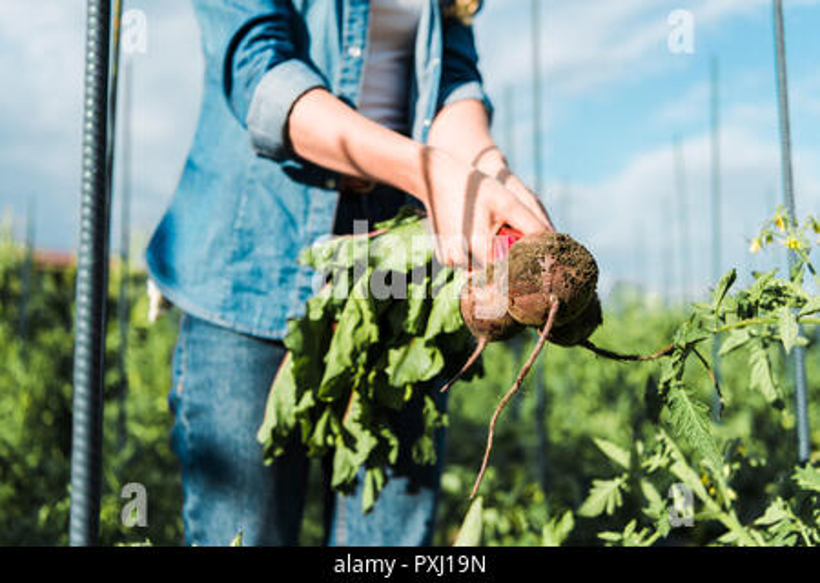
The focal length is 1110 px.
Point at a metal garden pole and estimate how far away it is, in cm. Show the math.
Location: (124, 254)
Endpoints: (121, 447), (128, 61)
Size in pixels = √((128 − 121)² + (447 − 61)²) = 386 px
Actual size ≈ 87.3 cm
Distance = focal length × actual size / size in pixels = 1110 × 87.3 / 386 = 251.0 cm
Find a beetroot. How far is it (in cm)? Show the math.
Location: (534, 301)
Endpoints: (471, 496), (571, 237)
Size in pixels = √((571 − 471)² + (496 − 237)²) = 278 px
Actual size ≈ 24.6 cm
Distance = focal length × actual size / size in pixels = 1110 × 24.6 / 278 = 98.2 cm
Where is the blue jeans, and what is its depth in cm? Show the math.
Location: (279, 485)
Endpoints: (170, 394), (429, 543)
Size in pixels = √((429 − 170)² + (543 − 394)²) = 299 px
Actual size ≈ 31.9 cm
Distance = focal length × actual size / size in pixels = 1110 × 31.9 / 299 = 118.4 cm
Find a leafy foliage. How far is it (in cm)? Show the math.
Location: (369, 352)
Endpoints: (332, 483), (412, 214)
Size in pixels = √((412 − 332)² + (483 − 214)²) = 281 px
Actual size ≈ 28.5 cm
Distance = focal length × actual size / size in pixels = 1110 × 28.5 / 281 = 112.6 cm
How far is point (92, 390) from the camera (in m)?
0.825
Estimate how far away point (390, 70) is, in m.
1.209
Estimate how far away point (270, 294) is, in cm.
118.1
